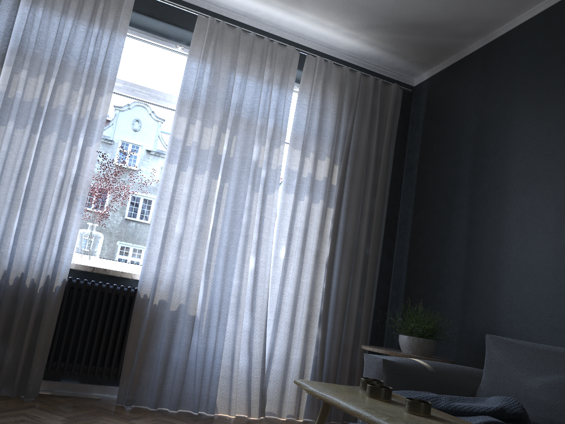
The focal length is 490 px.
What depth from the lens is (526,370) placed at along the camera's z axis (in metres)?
2.33

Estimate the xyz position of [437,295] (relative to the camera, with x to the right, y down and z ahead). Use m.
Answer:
(1.14, 0.55, 3.61)

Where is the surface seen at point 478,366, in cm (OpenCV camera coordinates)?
(124, 93, 311)

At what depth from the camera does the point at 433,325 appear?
3242mm

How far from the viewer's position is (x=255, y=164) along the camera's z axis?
3617 millimetres

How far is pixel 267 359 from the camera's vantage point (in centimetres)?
350

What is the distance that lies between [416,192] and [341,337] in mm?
1378

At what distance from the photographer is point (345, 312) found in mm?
3741

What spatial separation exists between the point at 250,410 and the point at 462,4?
3.15 metres

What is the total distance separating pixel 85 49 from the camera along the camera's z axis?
324 centimetres

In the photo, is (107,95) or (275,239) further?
(275,239)

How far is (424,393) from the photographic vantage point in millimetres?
2425

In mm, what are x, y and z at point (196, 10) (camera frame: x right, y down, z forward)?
(-670, -1622, 3798)

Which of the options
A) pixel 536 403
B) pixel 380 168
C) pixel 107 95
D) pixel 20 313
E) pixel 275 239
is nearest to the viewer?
pixel 536 403

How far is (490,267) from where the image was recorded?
3.19 m

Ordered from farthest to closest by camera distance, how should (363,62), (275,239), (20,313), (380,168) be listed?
(363,62) → (380,168) → (275,239) → (20,313)

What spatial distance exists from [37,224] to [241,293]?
4.52 feet

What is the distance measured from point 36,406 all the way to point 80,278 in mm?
829

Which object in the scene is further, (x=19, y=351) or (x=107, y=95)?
(x=107, y=95)

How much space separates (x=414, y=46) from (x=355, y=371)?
2.63 meters

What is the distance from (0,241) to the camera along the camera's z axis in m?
2.96

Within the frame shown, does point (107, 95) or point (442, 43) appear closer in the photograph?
point (107, 95)

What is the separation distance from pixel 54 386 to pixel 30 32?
2272mm
